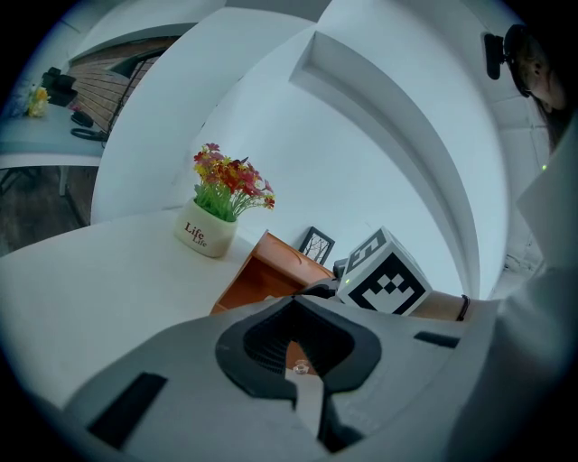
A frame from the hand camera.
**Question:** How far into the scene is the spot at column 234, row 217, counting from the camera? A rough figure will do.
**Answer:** 0.26 metres or so.

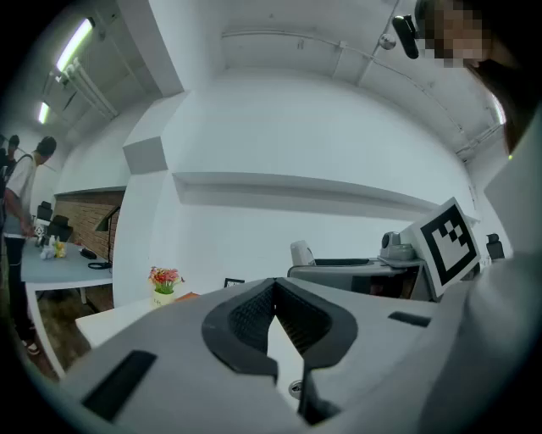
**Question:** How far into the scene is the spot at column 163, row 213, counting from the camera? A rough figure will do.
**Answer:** 0.60 metres or so.

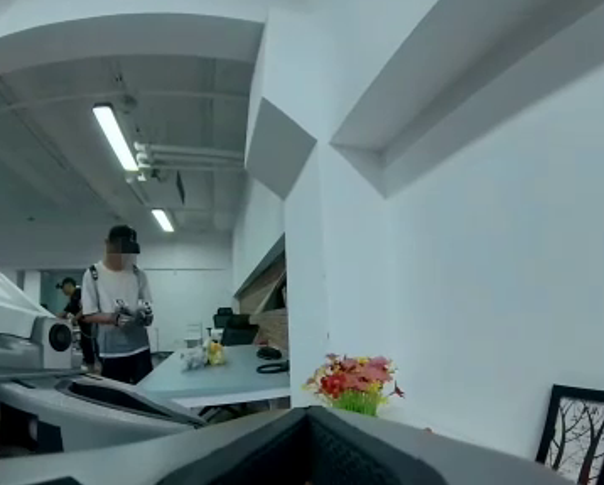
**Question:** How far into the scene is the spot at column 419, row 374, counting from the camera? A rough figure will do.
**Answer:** 0.50 metres or so.

